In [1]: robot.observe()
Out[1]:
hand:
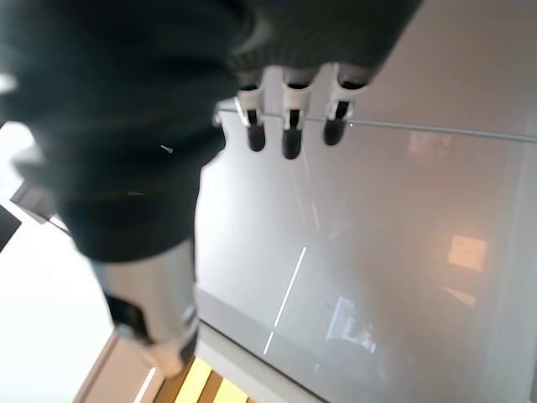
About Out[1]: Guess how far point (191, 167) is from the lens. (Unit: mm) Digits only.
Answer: 61
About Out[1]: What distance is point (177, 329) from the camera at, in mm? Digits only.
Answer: 81
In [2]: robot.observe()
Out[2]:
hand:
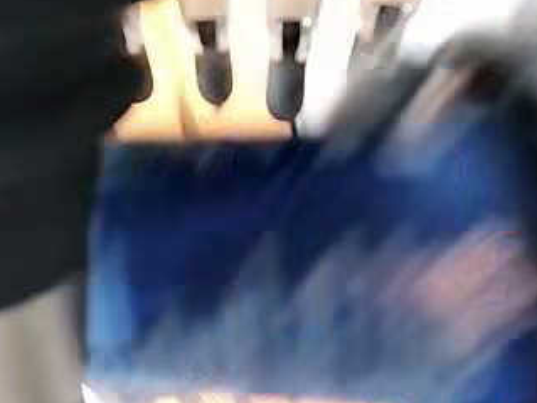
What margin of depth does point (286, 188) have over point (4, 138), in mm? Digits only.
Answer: 76
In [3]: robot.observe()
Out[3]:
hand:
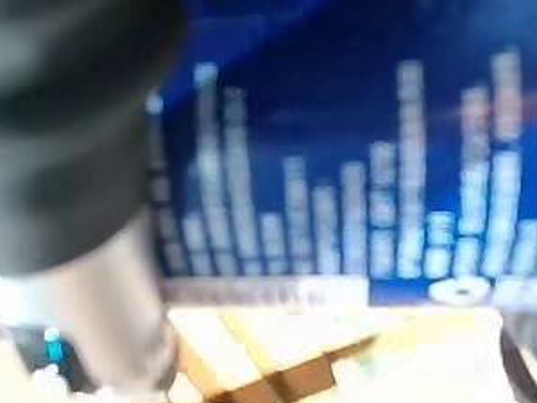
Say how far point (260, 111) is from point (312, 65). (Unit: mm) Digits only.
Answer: 11
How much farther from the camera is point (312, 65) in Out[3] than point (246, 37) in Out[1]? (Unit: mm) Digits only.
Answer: 29
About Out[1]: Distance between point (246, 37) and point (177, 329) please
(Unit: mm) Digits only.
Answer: 81
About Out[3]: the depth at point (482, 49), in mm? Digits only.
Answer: 89
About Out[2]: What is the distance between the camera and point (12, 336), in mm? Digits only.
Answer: 67
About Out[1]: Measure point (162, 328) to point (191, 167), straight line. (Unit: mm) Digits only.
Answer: 48
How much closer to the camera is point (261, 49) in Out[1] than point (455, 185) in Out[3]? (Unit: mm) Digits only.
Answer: 25
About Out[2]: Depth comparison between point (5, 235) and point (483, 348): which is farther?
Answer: point (483, 348)
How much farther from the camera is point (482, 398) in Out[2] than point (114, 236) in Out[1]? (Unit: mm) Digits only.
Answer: 77
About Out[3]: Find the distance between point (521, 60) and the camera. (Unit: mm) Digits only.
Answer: 84
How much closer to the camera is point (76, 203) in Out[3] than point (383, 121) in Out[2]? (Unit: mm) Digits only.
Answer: 69
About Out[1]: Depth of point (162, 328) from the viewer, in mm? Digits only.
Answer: 77
